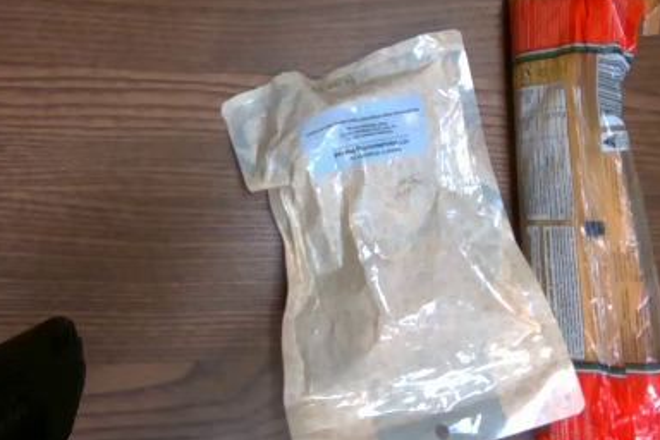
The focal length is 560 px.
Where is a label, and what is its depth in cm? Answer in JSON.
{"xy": [373, 131], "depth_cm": 30.8}
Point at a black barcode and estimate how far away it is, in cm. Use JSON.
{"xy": [611, 62], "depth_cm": 31.0}
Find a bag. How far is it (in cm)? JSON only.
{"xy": [427, 365], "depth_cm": 29.7}
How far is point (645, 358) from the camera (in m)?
0.300
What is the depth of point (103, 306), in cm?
30.1
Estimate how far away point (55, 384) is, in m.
0.086
